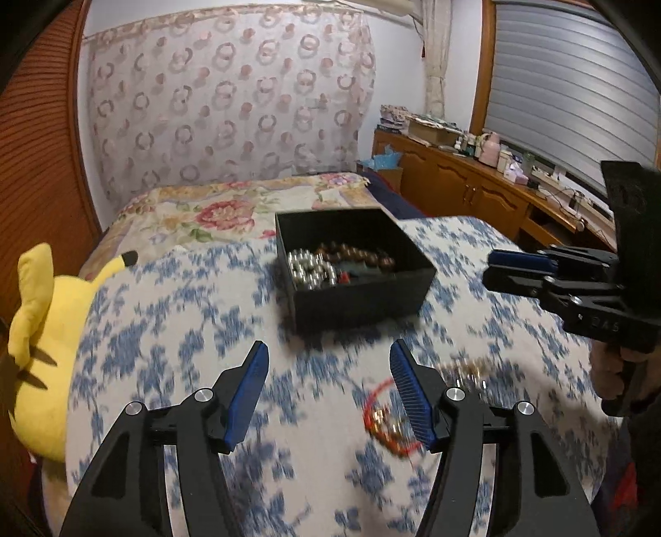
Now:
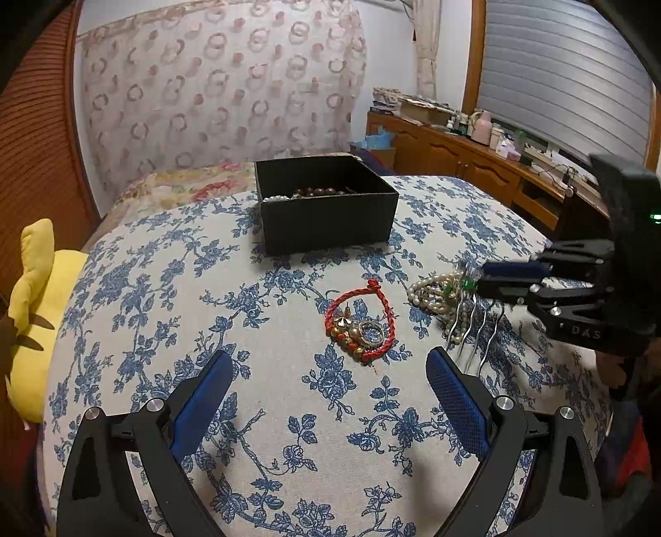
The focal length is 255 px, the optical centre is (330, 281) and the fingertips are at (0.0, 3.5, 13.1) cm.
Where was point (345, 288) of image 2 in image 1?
[381, 376]
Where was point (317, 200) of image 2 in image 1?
[353, 287]
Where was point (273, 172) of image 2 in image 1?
[296, 224]
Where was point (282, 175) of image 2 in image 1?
[305, 228]
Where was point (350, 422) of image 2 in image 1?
[389, 511]
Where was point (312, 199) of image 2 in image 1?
[348, 284]
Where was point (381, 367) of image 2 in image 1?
[417, 458]
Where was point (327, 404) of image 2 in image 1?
[370, 498]
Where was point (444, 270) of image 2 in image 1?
[473, 346]
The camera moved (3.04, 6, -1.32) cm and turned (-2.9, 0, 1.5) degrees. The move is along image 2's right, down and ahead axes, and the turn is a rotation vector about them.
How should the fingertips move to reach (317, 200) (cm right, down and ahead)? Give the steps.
In image 1: (353, 287)
Lens distortion: small
Without the rotation = (353, 287) rotated by (2.9, 0, -1.5) degrees = (353, 273)
Parallax in y = 273 - 200 = 73 px
Pixels from centre = 273 - 281 = -8 px
Depth = (focal length * move down - pixels from centre * move ahead) / parallax = (255 * 6 - (-8) * (-1.32)) / 73 = (1530 - 10.56) / 73 = 1519.44 / 73 = 20.8 cm
Right of the camera: about -1.0 cm
Down from the camera: about -6.8 cm
From the fingertips = (right, down, depth) - fingertips = (-1.0, -6.8, 20.8) - (0.0, 3.5, 13.1) = (-1.0, -10.3, 7.7) cm
Would the fingertips close on that exact spot? no
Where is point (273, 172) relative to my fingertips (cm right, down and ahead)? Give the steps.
In image 1: (296, 224)
Lens distortion: too large to triangulate
Depth by eye: about 29.0 cm
Right of the camera: about -7.1 cm
Down from the camera: about -13.6 cm
From the fingertips = (right, down, depth) - fingertips = (-7.1, -13.6, 29.0) - (0.0, 3.5, 13.1) = (-7.1, -17.1, 15.9) cm
Would the fingertips close on that exact spot? no
